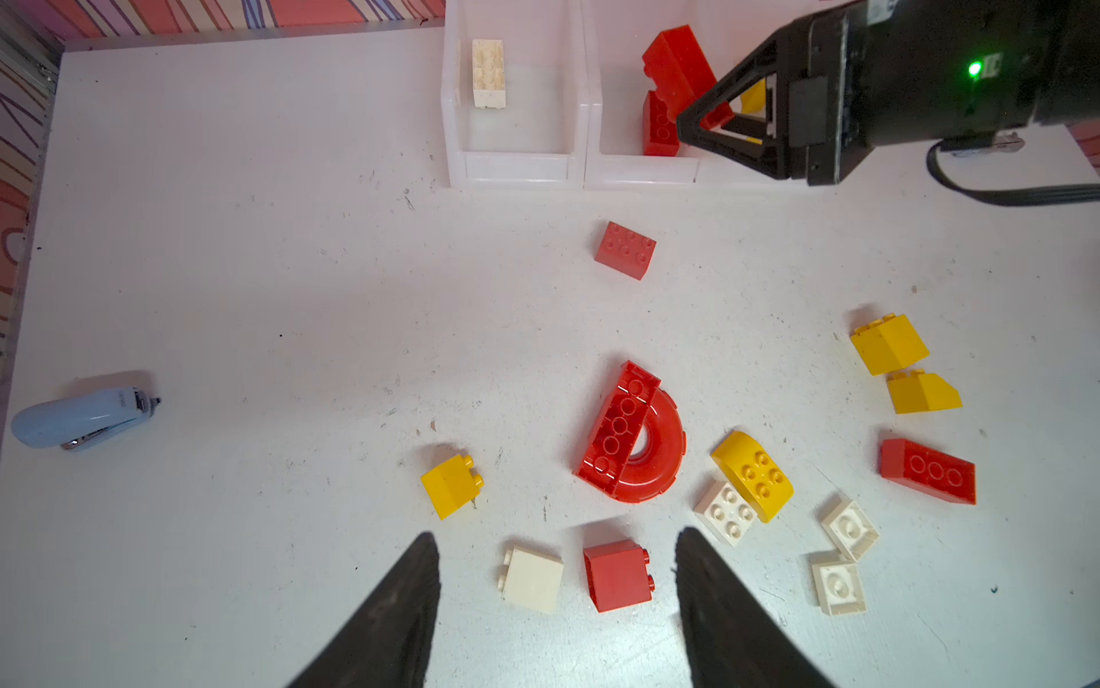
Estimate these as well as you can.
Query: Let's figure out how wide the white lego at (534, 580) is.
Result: My estimate is 1.7 inches.
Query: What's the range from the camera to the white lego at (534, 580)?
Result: Close to 10.8 inches.
